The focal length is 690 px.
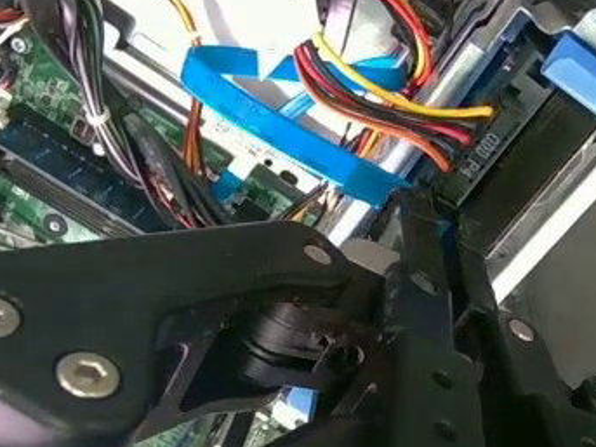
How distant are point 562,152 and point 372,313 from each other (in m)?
0.066

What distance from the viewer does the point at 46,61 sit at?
1.045ft

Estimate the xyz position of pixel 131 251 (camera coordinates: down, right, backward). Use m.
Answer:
(0.004, -0.021, -0.092)

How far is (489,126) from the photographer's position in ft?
0.477

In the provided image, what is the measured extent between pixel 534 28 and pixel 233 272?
9.1cm

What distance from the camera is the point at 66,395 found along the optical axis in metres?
0.068

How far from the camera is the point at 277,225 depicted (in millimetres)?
114

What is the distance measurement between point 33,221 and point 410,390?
30.7cm

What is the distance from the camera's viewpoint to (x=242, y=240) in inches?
4.13

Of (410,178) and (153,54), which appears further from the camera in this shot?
(153,54)

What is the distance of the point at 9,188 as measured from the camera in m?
0.349

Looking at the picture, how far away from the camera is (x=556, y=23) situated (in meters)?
0.136

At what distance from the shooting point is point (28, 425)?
0.216ft

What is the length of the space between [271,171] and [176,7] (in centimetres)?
7.7

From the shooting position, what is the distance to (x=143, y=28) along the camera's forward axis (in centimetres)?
31.4

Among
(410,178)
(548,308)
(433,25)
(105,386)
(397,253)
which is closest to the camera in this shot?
(105,386)

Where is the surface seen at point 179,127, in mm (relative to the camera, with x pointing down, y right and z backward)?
(-43, -52, -325)

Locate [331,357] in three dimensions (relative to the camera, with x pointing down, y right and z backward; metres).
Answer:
(0.021, 0.005, -0.109)

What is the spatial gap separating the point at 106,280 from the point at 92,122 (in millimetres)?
174

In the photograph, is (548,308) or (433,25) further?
(548,308)

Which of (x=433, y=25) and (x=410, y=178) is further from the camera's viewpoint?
(x=433, y=25)

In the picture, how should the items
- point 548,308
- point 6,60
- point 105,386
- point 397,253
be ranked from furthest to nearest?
point 6,60
point 548,308
point 397,253
point 105,386

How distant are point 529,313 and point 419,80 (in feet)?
0.443
